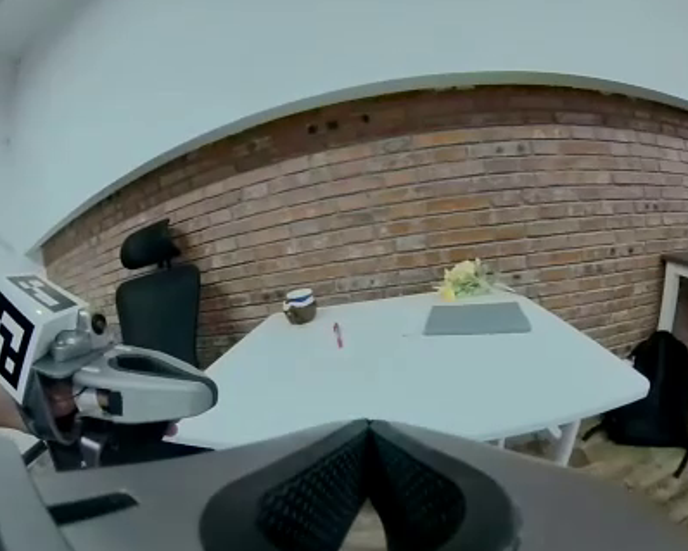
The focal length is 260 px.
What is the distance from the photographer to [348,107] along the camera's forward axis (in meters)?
0.86

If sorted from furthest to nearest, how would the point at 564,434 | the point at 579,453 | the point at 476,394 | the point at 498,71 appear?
the point at 579,453 > the point at 498,71 > the point at 564,434 > the point at 476,394

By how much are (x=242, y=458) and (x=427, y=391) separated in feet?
1.11

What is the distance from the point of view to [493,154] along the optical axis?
0.79 meters

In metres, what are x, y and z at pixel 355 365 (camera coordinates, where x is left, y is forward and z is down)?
(-0.019, 0.470, 0.168)

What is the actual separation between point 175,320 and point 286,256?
0.51 meters

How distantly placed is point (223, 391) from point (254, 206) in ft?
2.42

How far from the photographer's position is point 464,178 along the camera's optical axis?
828 millimetres

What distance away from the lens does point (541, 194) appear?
773 millimetres

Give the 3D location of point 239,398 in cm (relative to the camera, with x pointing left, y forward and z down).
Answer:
(19.1, 42.8, 21.6)

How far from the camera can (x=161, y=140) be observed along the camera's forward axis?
877mm

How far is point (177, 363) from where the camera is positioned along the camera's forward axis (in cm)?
21.0

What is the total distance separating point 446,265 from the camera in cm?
89.5

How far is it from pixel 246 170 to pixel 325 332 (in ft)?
2.38

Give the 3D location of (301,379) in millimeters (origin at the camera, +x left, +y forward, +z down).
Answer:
(80, 457, 189)

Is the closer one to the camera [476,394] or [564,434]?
[476,394]

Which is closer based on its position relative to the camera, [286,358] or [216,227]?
[286,358]

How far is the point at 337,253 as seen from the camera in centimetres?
96.8

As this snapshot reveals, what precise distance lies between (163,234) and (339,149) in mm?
769

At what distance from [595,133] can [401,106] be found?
76.0 centimetres

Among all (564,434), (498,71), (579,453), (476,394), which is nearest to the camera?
(476,394)

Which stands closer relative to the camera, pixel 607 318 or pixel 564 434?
pixel 564 434

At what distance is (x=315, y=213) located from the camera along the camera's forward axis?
958 mm
